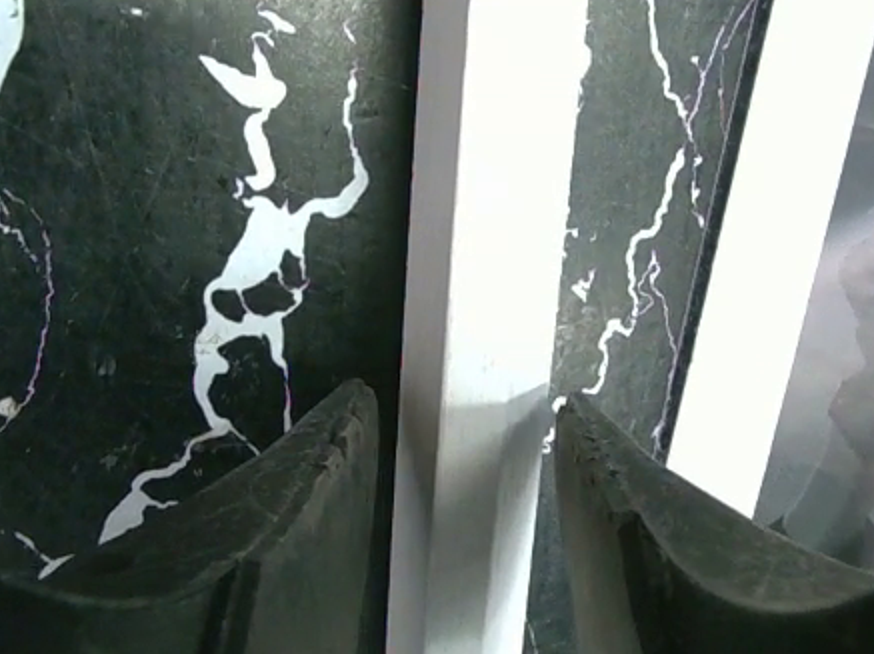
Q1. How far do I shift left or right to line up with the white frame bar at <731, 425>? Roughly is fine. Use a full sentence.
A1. I need to move sideways to line up with the white frame bar at <731, 425>, and the move is 6 centimetres right.

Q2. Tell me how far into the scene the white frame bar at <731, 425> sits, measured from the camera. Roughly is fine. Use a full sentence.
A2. In camera coordinates, the white frame bar at <731, 425> has a depth of 18 centimetres.

